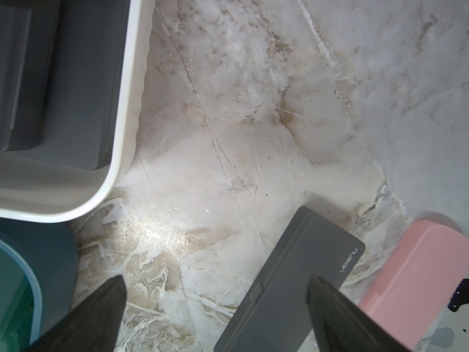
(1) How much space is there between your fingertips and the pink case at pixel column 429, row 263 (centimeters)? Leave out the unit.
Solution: 26.3
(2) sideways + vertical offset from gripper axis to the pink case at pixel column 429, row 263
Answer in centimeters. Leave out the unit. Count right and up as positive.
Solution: (23.0, -8.8)
